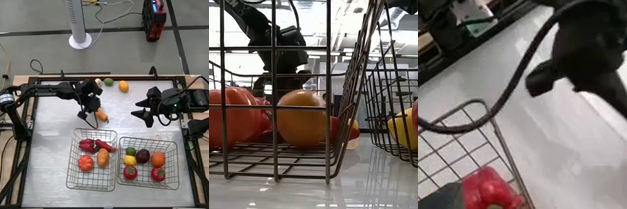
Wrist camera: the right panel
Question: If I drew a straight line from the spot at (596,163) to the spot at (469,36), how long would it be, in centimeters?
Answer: 36.5

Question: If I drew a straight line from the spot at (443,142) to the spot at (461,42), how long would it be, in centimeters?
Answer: 20.4

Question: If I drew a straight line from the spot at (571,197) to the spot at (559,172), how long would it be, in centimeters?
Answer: 4.1

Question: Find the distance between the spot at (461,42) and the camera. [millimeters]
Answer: 717

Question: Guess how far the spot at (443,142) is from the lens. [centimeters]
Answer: 60.5

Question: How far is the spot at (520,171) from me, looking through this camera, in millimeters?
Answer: 514

